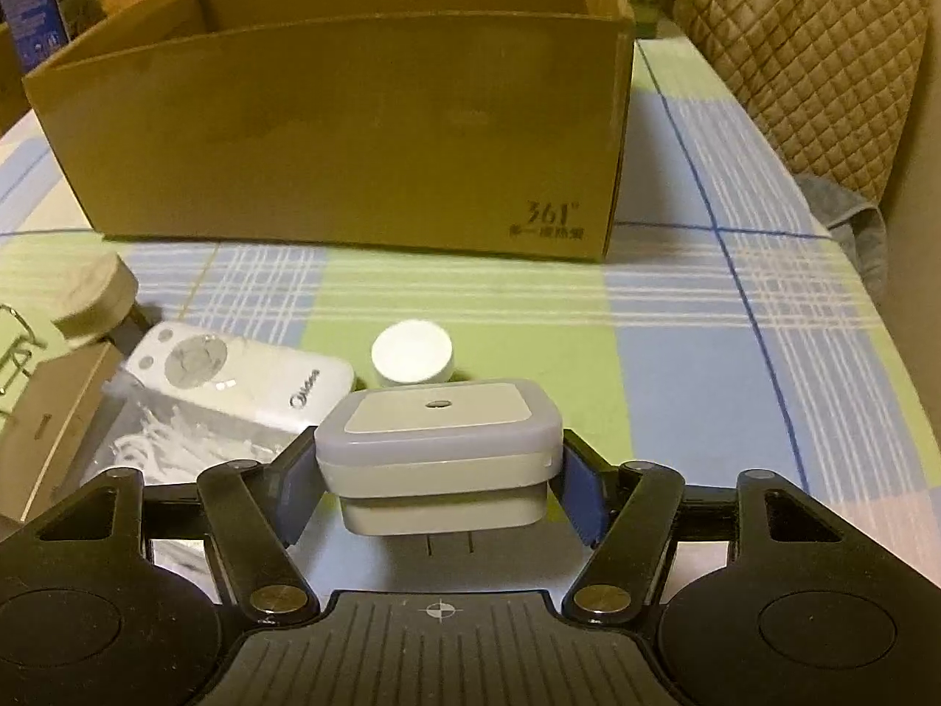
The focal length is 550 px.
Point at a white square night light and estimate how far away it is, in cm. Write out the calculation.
Location: (439, 447)
Opposite edges: (319, 468), (563, 449)
Apparent size = sqrt((563 - 319)^2 + (468 - 449)^2) = 245 px
True size ≈ 5.0 cm
Distance = focal length * true size / apparent size = 550 * 5.0 / 245 = 11.2 cm
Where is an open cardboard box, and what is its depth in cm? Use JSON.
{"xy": [337, 122], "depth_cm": 23.5}
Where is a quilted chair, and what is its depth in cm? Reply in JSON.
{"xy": [802, 41], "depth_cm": 51.8}
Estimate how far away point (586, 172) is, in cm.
23.5
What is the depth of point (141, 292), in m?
0.289
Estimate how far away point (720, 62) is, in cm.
54.6
